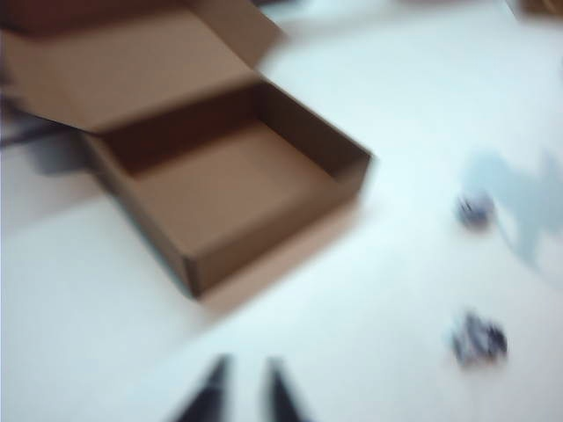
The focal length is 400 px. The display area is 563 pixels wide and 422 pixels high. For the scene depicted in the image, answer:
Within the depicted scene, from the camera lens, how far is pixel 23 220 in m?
0.380

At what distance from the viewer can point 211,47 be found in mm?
490

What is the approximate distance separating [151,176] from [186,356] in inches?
8.09

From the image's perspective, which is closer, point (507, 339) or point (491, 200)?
point (507, 339)

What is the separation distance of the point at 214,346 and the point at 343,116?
34.5cm

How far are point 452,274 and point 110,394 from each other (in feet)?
0.976

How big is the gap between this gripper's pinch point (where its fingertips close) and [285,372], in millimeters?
220

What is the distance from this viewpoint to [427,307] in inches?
13.52

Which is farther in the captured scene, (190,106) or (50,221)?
(190,106)

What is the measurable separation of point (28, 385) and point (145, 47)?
0.369m

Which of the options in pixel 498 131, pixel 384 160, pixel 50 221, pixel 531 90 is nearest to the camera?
pixel 50 221

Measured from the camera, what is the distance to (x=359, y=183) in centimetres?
39.3

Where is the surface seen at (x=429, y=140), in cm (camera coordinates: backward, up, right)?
(-50.5, 9.1, 17.7)

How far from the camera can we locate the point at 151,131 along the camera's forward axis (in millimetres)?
416

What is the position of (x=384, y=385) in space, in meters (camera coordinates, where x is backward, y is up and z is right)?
(-0.297, -0.128, 0.071)

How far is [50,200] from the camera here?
1.306 ft

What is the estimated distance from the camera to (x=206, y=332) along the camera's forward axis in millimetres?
316

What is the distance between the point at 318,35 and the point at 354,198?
397 mm

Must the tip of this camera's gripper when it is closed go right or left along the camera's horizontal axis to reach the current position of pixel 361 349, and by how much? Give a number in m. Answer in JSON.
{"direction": "right", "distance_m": 0.066}

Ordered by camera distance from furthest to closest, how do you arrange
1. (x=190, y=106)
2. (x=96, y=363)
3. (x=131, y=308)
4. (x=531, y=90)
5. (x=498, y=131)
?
(x=531, y=90), (x=498, y=131), (x=190, y=106), (x=131, y=308), (x=96, y=363)

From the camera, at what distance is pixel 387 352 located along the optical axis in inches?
12.37

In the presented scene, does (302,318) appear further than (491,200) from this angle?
No

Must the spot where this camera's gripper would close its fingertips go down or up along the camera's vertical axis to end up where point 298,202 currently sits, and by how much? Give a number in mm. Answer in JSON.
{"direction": "up", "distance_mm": 46}

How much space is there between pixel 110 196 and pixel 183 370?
0.202 m

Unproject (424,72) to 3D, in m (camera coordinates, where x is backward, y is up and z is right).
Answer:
(-0.622, 0.217, 0.210)

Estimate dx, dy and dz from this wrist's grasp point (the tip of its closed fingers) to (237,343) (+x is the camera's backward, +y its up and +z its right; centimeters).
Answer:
(-21.7, -6.5, -3.1)

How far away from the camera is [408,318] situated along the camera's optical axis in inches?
13.20
